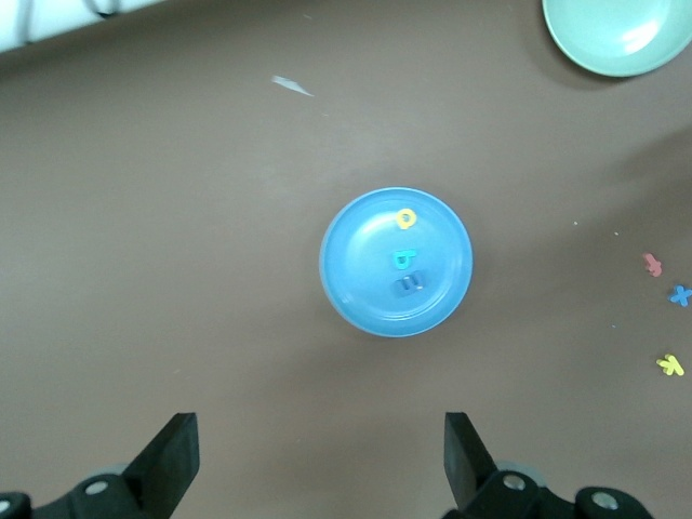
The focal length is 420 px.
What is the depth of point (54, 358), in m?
0.601
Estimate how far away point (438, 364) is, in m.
0.587
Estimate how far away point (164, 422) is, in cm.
60.8
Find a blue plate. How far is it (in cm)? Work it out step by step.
Position in the image: (395, 254)
Opposite edges: (320, 262), (471, 262)
Apparent size = 471 - 320 = 151 px
Real size ≈ 19.8 cm
Distance = focal length * real size / apparent size = 420 * 19.8 / 151 = 55.1 cm
